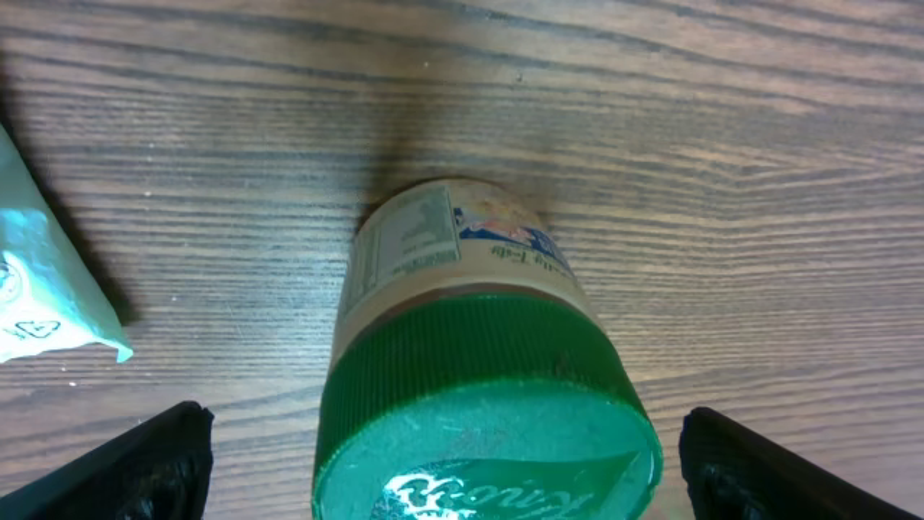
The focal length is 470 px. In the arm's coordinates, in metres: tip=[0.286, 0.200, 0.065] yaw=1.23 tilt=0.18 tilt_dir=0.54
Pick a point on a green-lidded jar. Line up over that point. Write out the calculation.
Green-lidded jar: pixel (485, 425)
Where the gripper would land: (456, 429)
Error right in the image ~ 0.003 m
Error up in the image ~ 0.017 m
Image right, in the arm's axes = (cos(yaw), sin(yaw)) = (cos(1.23), sin(1.23)) = (0.334, 0.942)
Image up, in the arm's axes = (-sin(yaw), cos(yaw)) = (-0.942, 0.334)
Move = error right * image right + error up * image up = 0.003 * (0.334, 0.942) + 0.017 * (-0.942, 0.334) = (-0.015, 0.009) m
Goal = tip + move = (0.286, 0.200) + (-0.015, 0.009) = (0.271, 0.209) m
Distance to move = sqrt((-0.015)**2 + 0.009**2) = 0.017 m
Already lined up (within 0.02 m)? 0.017 < 0.02, so yes
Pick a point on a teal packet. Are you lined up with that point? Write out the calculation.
Teal packet: pixel (55, 309)
Where the gripper would land: (456, 429)
Error right in the image ~ -0.104 m
Error up in the image ~ 0.000 m
Image right, in the arm's axes = (cos(yaw), sin(yaw)) = (cos(1.23), sin(1.23)) = (0.334, 0.942)
Image up, in the arm's axes = (-sin(yaw), cos(yaw)) = (-0.942, 0.334)
Move = error right * image right + error up * image up = -0.104 * (0.334, 0.942) + 0.000 * (-0.942, 0.334) = (-0.035, -0.098) m
Goal = tip + move = (0.286, 0.200) + (-0.035, -0.098) = (0.251, 0.102) m
Distance to move = sqrt((-0.035)**2 + (-0.098)**2) = 0.104 m
Lined up (within 0.02 m)? 0.104 >= 0.02, so no
